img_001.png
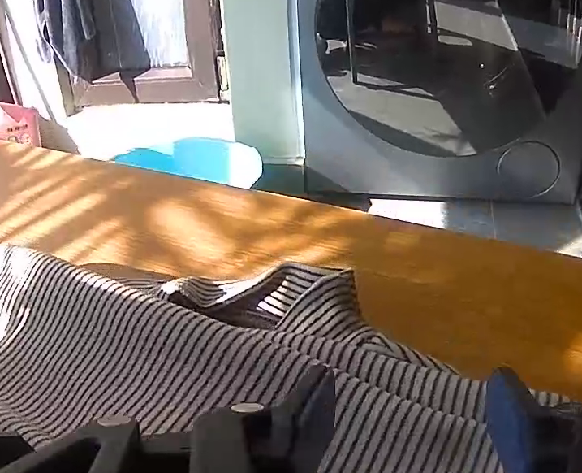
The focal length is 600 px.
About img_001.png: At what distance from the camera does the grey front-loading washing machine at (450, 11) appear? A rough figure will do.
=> Maybe 107 centimetres.
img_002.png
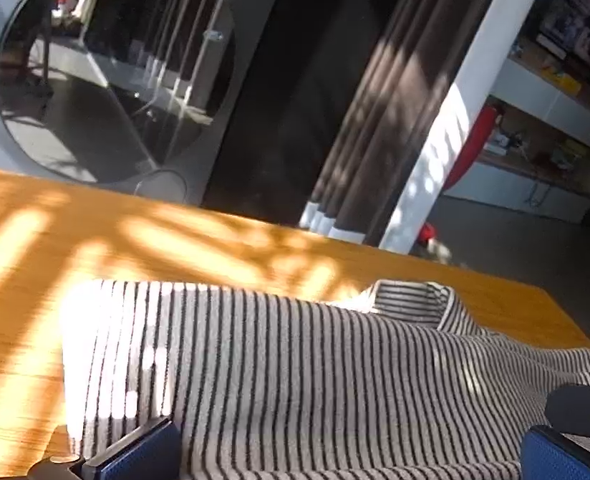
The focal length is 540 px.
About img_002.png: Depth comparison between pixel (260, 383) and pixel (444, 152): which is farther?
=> Pixel (444, 152), by depth.
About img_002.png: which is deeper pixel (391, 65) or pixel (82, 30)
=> Pixel (391, 65), by depth.
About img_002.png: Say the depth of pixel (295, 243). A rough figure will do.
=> Somewhere near 34 centimetres.
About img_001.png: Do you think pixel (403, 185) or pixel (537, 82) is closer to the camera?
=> Pixel (537, 82) sits closer.
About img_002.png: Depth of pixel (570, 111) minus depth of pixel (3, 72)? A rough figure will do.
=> Roughly 190 centimetres.
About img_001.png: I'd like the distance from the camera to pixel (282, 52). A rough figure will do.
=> The camera is 124 centimetres from pixel (282, 52).
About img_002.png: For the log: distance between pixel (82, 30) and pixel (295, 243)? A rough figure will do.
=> Roughly 87 centimetres.
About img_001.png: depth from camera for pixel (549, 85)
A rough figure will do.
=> Approximately 111 centimetres.
